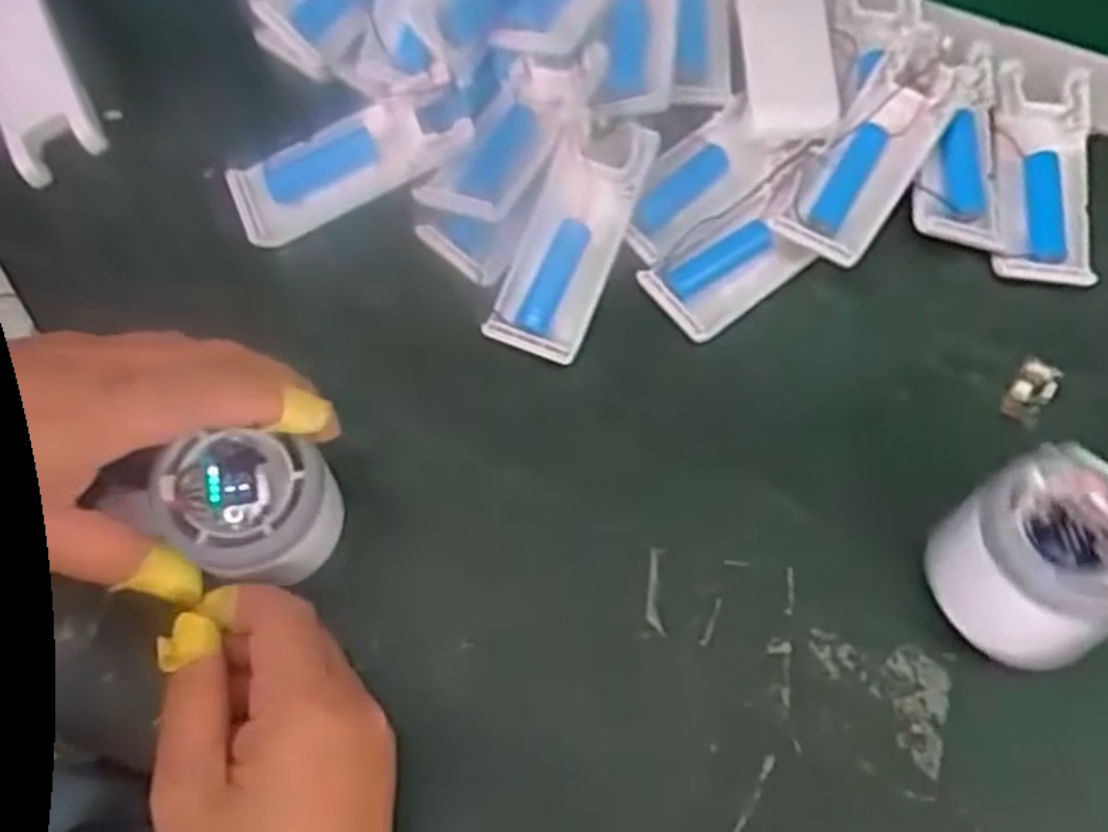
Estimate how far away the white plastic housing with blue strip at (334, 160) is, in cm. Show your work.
Opposite edges: (237, 214), (470, 107)
Physical size ≈ 11.1 cm
Size in the image = sqrt((470 - 237)^2 + (214 - 107)^2) = 256 px
Focal length ≈ 990 px
Depth = focal length * physical size / size in the image = 990 * 11.1 / 256 = 42.9 cm
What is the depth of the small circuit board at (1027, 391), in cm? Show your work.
Opposite edges: (1049, 364), (1015, 421)
Physical size ≈ 2.7 cm
Size in the image = sqrt((1049 - 1015)^2 + (421 - 364)^2) = 66 px
Depth = focal length * physical size / size in the image = 990 * 2.7 / 66 = 40.5 cm
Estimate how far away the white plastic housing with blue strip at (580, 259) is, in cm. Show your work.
Opposite edges: (621, 123), (525, 352)
Physical size ≈ 10.4 cm
Size in the image = sqrt((621 - 525)^2 + (352 - 123)^2) = 248 px
Depth = focal length * physical size / size in the image = 990 * 10.4 / 248 = 41.5 cm
